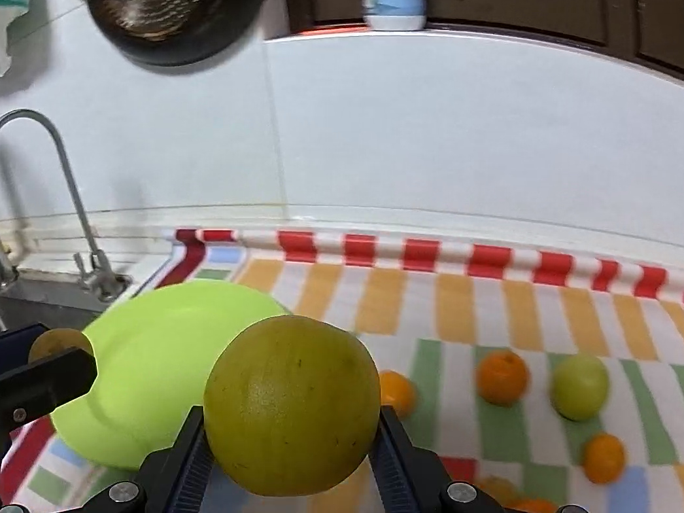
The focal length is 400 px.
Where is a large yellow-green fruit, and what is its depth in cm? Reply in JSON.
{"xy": [290, 422], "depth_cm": 8.7}
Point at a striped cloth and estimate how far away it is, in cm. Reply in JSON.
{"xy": [613, 327], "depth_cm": 30.5}
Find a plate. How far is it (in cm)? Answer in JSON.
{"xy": [161, 360], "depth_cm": 34.0}
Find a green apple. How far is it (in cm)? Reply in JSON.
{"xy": [578, 386], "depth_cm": 22.6}
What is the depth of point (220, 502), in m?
0.230
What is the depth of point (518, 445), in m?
0.234
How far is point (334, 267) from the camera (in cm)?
43.9
